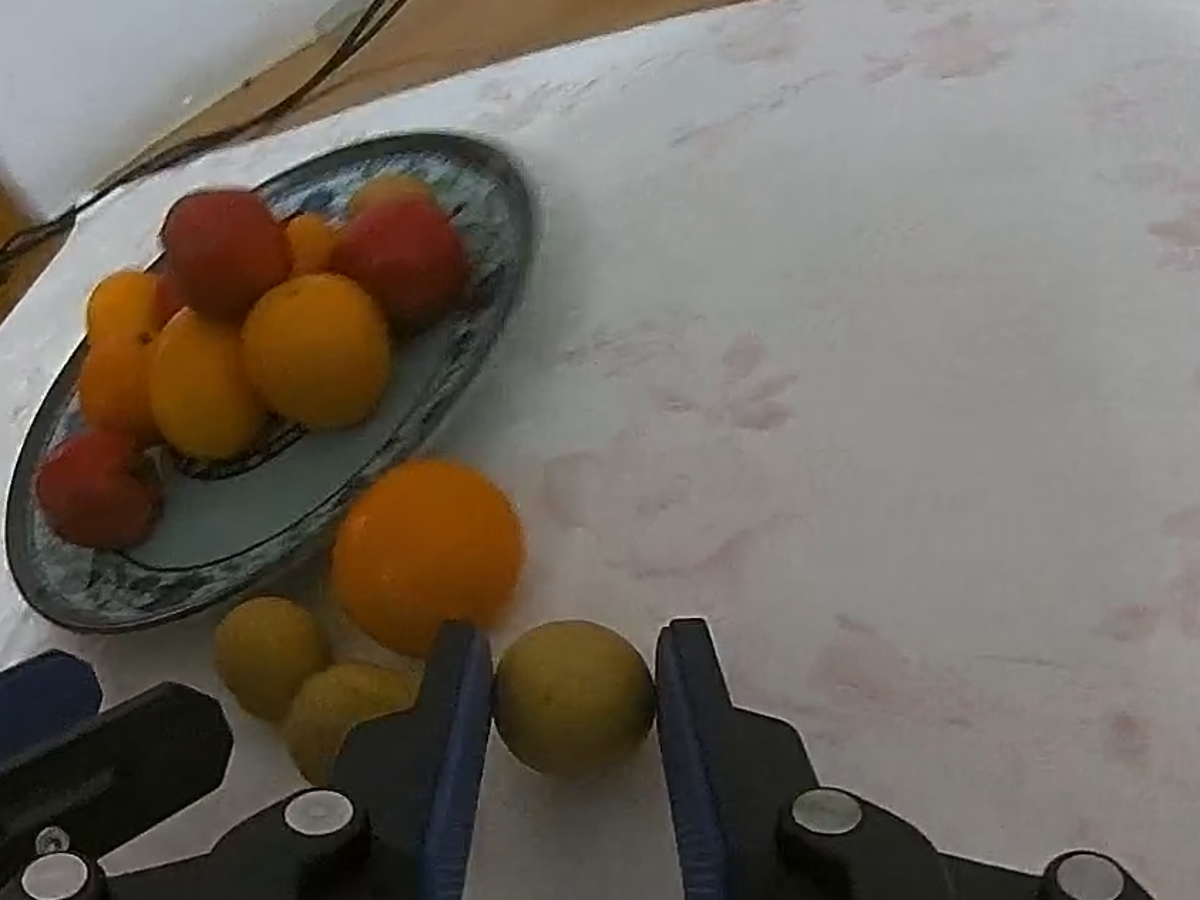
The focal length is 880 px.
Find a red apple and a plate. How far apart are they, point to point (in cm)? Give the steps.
Red apple: pixel (399, 251), depth ≈ 19.4 cm
Plate: pixel (239, 521), depth ≈ 19.4 cm
Offset in the image plane ≈ 7.3 cm
Depth offset = 19.4 - 19.4 = 0.0 cm
Distance = √(offset in the image plane² + depth offset²) = √(7.3² + 0.0²) = 7.3 cm
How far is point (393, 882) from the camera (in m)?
0.071
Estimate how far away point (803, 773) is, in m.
0.086
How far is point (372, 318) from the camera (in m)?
0.184
